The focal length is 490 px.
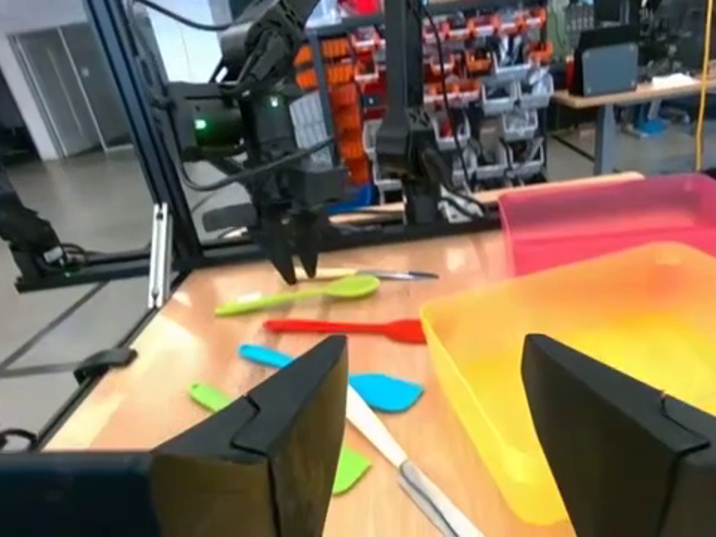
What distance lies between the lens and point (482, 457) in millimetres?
329

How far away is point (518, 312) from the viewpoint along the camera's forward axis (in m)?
0.41

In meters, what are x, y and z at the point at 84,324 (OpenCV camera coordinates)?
(-1.424, 0.292, 2.602)

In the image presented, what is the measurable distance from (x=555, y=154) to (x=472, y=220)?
312.0 cm

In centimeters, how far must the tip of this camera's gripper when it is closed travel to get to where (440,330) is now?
30.0

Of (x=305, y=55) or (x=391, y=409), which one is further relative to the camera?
(x=305, y=55)

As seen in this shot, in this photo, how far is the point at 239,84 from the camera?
0.48 m

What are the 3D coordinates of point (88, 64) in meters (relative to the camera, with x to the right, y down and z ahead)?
(-2.689, -2.041, 4.994)

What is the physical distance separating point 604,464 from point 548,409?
0.77 inches

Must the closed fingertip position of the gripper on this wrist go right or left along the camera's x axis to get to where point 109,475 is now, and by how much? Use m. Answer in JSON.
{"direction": "left", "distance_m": 0.035}

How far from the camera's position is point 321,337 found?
515 millimetres

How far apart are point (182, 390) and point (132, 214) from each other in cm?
356.7

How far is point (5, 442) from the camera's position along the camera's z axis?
1.362 feet

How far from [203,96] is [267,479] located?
48.3 cm

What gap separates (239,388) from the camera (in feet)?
1.50

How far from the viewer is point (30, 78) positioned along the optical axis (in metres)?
4.93

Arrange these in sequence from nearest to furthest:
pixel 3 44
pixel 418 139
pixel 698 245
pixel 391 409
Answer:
pixel 391 409 → pixel 698 245 → pixel 418 139 → pixel 3 44

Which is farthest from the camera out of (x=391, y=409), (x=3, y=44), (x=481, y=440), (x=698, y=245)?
(x=3, y=44)

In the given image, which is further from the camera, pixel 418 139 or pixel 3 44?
pixel 3 44

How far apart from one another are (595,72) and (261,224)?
1.98m

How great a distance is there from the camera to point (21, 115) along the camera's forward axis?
504.6cm

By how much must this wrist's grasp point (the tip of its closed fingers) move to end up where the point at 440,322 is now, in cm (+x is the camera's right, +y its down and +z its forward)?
(5.2, 2.6, 29.2)

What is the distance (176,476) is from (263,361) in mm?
459

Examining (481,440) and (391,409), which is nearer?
(481,440)

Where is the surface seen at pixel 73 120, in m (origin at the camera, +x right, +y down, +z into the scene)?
(-2.932, -1.537, 5.167)

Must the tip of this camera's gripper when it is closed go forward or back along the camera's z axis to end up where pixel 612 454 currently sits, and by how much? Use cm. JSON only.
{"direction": "back", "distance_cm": 3.9}

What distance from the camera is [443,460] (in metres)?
0.34
